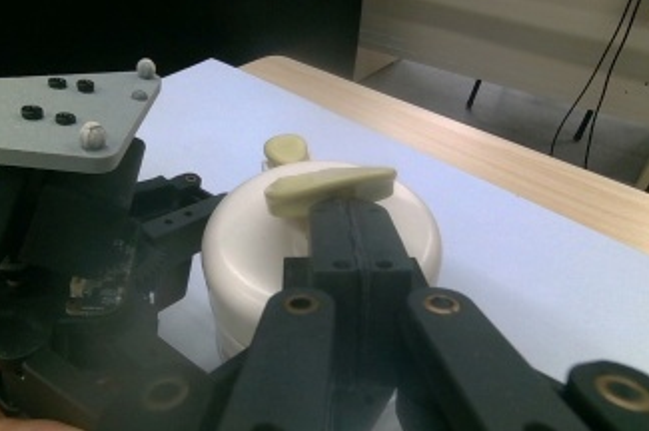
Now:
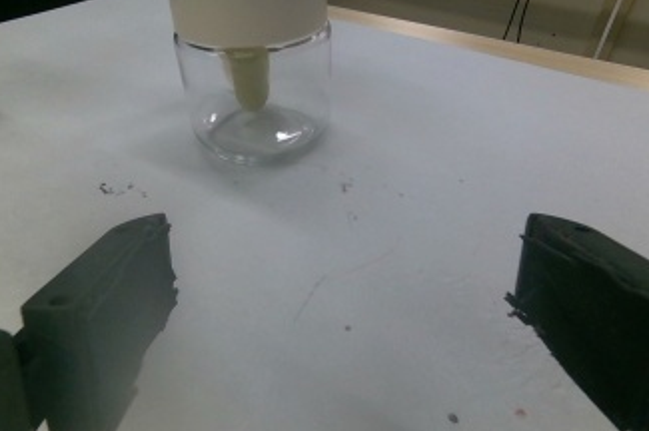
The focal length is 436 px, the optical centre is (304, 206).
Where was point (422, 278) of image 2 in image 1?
out of view
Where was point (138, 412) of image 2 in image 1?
out of view
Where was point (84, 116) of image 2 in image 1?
hidden
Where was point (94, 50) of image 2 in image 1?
hidden
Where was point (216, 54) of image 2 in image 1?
hidden
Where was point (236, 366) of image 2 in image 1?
out of view
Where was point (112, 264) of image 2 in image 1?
on the gripper
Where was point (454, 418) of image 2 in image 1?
out of view
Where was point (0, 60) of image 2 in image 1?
hidden
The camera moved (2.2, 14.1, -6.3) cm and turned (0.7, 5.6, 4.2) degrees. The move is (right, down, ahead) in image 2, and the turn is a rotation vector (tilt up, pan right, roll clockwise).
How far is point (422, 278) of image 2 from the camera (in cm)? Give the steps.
In image 1: out of view, so can't triangulate
Estimated depth ~ 18.3 cm
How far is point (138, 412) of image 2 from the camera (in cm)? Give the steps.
In image 1: out of view, so can't triangulate
Estimated depth ~ 14.4 cm
